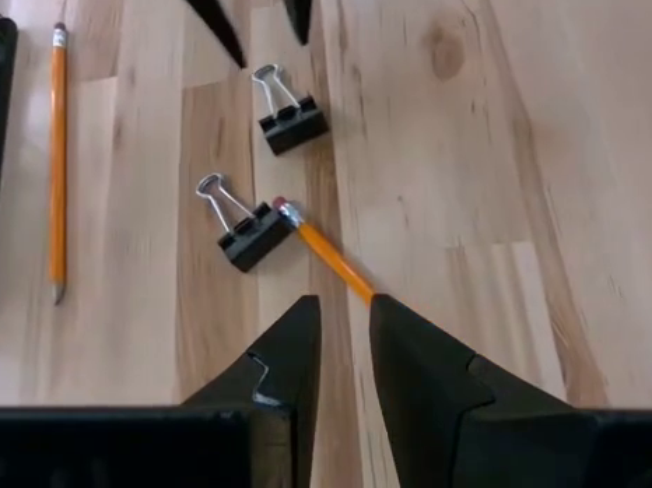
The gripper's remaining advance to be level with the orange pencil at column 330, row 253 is 11 cm.
